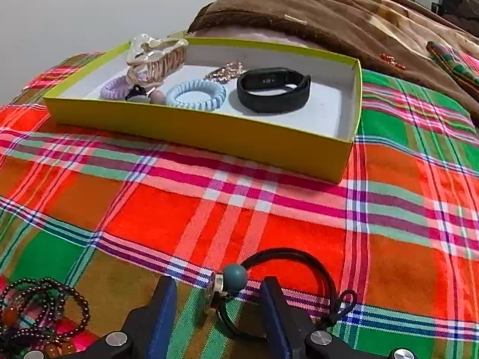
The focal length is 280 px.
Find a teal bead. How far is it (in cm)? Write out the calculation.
Position in the image: (234, 273)
Endpoints: (234, 263), (235, 293)
Apparent span = √((235 − 234)² + (293 − 263)²) = 30 px
Real span ≈ 1.3 cm
Distance = focal length × real span ÷ apparent span = 280 × 1.3 ÷ 30 = 12.1 cm
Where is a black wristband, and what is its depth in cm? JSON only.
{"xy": [264, 78], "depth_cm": 23.1}
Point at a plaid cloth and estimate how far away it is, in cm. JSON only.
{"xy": [98, 211], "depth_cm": 16.7}
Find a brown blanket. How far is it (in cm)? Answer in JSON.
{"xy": [367, 29], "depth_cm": 42.7}
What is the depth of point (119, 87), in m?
0.272
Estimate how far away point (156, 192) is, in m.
0.172
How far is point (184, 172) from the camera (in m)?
0.180
